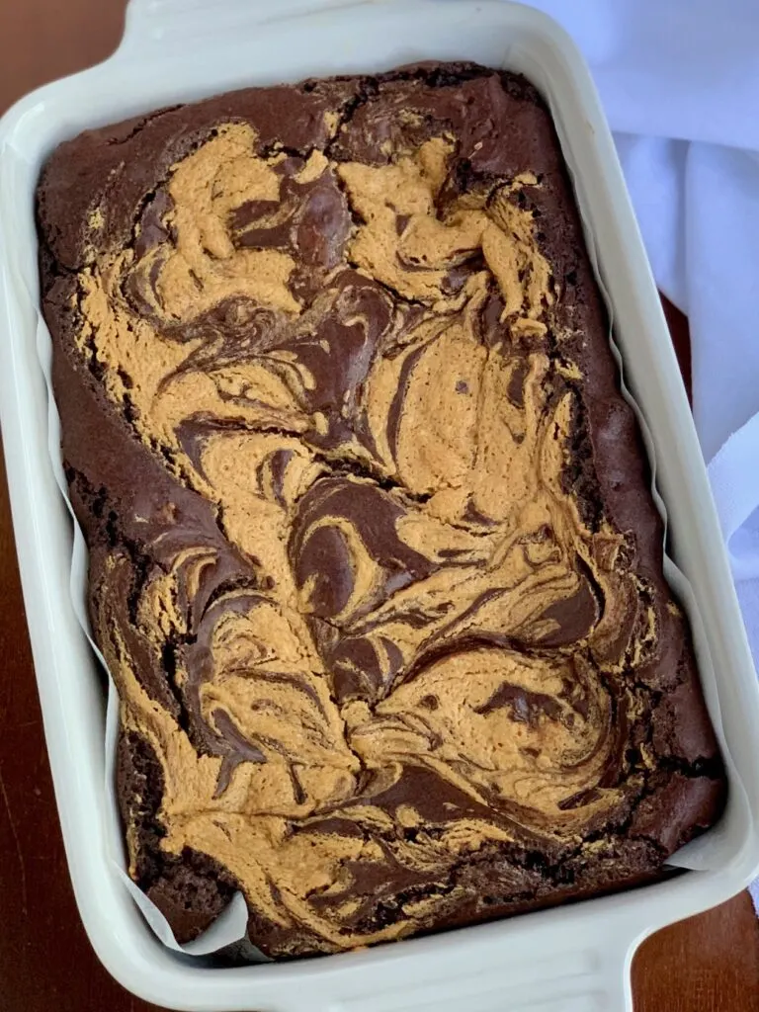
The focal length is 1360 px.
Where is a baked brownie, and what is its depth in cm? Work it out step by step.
Location: (366, 513)
Edge pixels: (262, 88), (463, 920)
Apparent size = sqrt((463 - 262)^2 + (920 - 88)^2) = 856 px
Actual size ≈ 25.0 cm
Depth = focal length * actual size / apparent size = 1360 * 25.0 / 856 = 39.7 cm
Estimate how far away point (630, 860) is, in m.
0.388
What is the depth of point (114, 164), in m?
0.414
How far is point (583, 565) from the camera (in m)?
0.390
